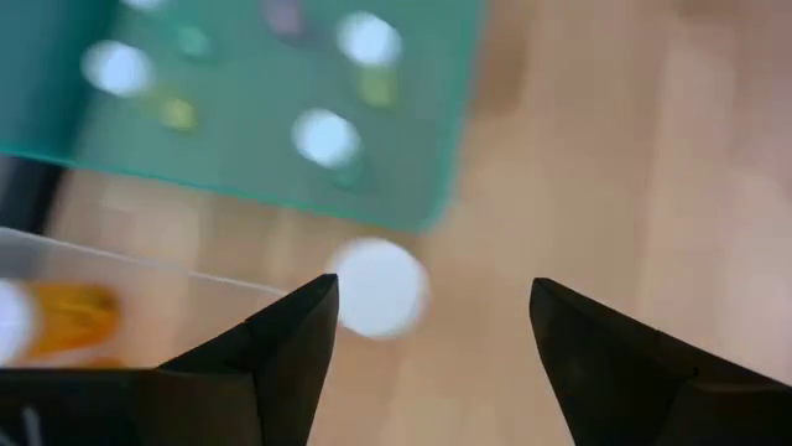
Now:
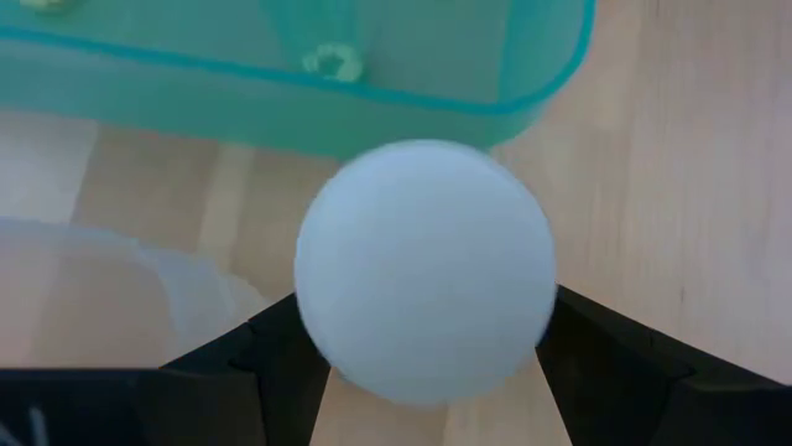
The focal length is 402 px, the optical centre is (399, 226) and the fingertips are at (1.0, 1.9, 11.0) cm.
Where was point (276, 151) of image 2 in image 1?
[315, 215]
